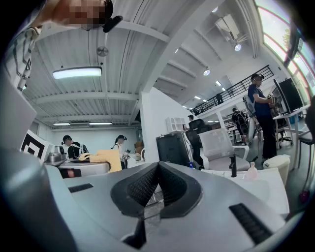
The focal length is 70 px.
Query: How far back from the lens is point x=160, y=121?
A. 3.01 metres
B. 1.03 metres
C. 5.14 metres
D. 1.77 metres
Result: A
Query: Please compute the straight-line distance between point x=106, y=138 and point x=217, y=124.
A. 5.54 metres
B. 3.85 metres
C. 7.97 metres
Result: C
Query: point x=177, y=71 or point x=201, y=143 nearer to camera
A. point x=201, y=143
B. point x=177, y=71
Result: A
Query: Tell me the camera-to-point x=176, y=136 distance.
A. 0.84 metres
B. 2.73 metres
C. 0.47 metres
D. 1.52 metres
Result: D
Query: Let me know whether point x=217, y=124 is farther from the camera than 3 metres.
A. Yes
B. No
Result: A
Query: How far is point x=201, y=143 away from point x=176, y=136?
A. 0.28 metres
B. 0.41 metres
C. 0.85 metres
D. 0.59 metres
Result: D
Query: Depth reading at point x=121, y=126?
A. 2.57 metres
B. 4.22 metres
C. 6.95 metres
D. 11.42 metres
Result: B
